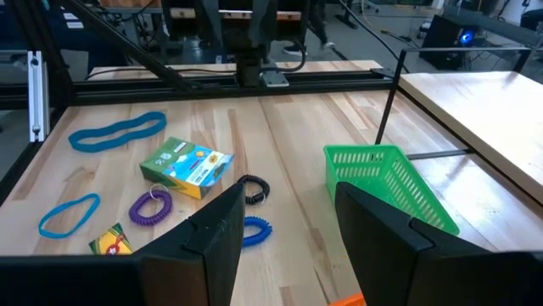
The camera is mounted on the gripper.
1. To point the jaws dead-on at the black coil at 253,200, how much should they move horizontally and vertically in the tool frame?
3.5 cm left, then 13.3 cm down.
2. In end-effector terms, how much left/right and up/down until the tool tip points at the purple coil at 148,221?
15.9 cm left, then 13.9 cm down.
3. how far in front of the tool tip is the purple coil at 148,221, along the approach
18.5 cm.
